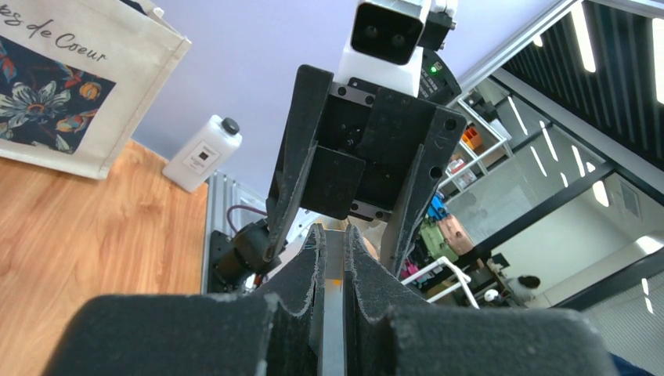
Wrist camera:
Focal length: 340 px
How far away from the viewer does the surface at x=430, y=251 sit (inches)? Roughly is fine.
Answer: Somewhere near 148 in.
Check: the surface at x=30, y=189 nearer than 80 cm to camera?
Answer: Yep
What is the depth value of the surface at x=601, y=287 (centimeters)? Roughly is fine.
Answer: About 337 cm from the camera.
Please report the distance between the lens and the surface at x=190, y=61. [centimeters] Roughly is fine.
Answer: Estimated at 68 cm.
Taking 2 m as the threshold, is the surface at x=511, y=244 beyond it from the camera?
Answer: Yep
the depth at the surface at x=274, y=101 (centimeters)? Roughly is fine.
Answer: 78 cm or so.
